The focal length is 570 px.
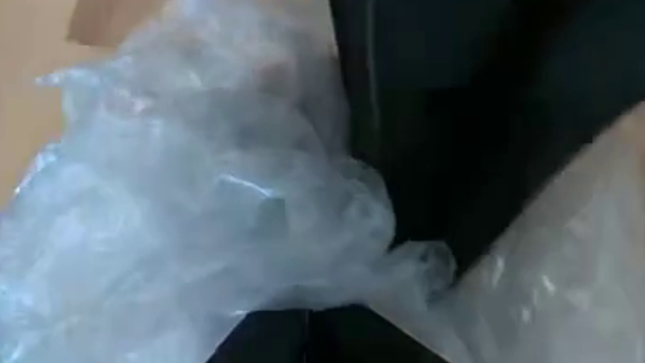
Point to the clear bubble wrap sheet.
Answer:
[187, 206]

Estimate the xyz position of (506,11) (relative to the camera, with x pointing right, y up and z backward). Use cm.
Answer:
(2.6, 2.5, -8.7)

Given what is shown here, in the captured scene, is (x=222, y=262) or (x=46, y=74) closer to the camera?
(x=222, y=262)

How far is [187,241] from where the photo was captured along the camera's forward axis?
3.76 inches

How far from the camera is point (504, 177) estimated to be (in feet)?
0.330

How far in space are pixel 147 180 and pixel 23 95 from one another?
0.157 metres

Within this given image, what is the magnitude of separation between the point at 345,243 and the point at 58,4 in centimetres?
20.5

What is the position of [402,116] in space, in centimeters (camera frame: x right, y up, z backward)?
(1.3, 1.1, -9.4)

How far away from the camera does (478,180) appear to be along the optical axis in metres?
0.101

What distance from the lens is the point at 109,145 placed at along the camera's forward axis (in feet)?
0.330

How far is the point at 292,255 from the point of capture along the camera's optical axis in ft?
0.310

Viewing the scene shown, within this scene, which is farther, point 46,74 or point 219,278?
point 46,74

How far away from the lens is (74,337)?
0.095 m

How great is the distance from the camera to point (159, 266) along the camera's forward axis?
95mm

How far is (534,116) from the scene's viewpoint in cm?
9.5

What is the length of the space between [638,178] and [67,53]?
0.239 meters
